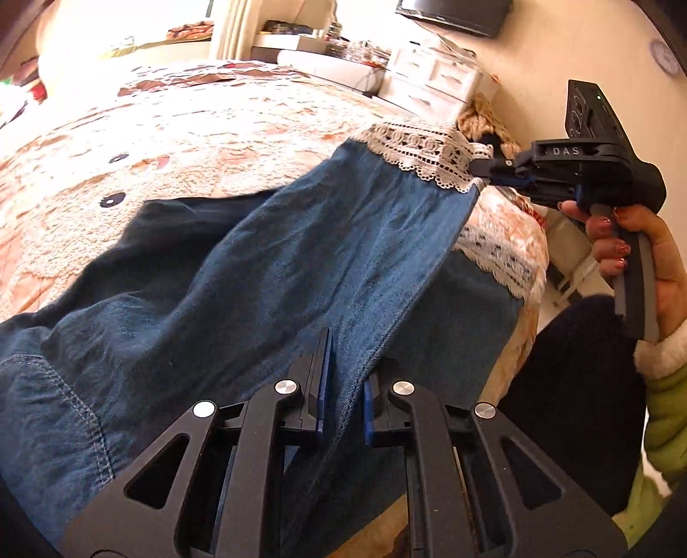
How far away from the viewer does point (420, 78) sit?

~110.3 cm

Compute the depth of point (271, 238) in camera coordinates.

~15.4 cm

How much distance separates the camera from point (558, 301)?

~110.9 cm

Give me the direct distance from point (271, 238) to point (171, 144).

~26.0 cm

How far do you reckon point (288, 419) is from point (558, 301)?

~160.6 cm

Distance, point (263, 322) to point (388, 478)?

~10.1 cm

